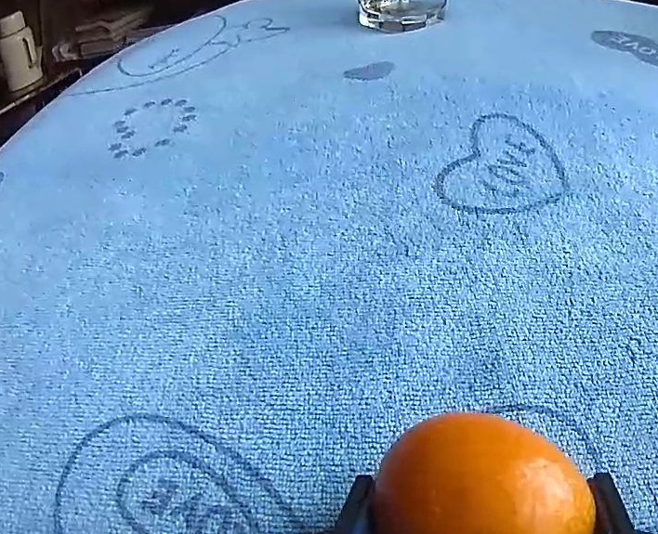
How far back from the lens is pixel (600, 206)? 0.215m.
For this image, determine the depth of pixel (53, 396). 0.167m.
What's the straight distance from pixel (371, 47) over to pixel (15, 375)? 0.297m.
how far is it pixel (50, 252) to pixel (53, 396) 0.078m.
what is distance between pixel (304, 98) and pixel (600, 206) 0.168m.
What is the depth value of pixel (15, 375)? 0.174m.
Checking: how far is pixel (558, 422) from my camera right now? 0.141m.
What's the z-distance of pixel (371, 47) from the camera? 0.369m.
